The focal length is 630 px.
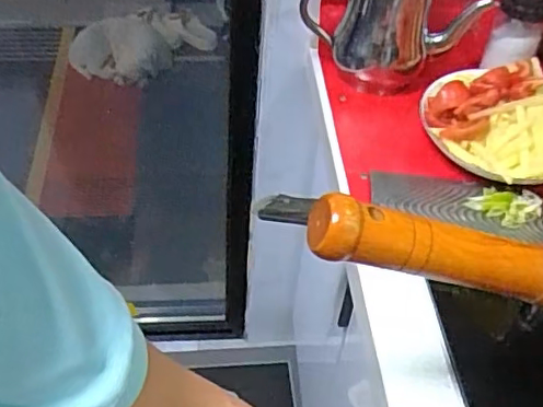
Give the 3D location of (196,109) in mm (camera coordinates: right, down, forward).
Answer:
(-247, -307, 2058)

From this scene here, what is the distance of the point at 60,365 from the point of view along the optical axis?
241 mm

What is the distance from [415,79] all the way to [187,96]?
4.528 feet

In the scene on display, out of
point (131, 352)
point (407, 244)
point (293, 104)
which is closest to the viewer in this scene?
point (131, 352)

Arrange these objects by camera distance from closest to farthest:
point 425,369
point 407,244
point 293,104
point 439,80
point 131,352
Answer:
point 131,352
point 407,244
point 425,369
point 439,80
point 293,104

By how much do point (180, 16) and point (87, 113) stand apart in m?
0.50

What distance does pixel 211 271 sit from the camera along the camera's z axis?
1559 millimetres

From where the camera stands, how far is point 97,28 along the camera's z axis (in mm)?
2215

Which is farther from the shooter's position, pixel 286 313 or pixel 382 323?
pixel 286 313

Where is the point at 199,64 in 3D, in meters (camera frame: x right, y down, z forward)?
(-0.241, -0.468, 2.103)

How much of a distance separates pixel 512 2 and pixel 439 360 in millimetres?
470

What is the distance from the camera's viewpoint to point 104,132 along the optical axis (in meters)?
2.20

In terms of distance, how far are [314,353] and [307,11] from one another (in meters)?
0.84

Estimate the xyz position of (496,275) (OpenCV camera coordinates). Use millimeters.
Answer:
(130, 41, 364)

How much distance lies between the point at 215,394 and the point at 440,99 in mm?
491

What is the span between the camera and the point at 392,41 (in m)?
0.68

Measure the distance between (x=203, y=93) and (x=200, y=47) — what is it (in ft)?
0.95

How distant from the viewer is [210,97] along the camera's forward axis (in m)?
2.06

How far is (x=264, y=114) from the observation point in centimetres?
105.5

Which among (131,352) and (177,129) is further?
(177,129)

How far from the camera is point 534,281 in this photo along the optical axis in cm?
36.9

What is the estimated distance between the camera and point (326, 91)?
82.9cm

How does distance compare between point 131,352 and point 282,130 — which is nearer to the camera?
point 131,352
